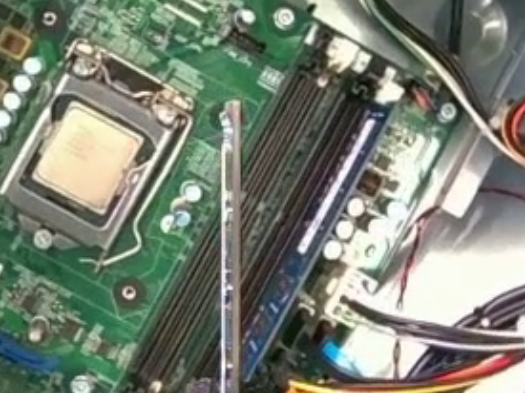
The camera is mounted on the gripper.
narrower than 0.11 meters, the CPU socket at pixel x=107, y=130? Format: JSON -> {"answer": true}
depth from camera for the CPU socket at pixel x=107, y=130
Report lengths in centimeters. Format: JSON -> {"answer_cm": 27.6}
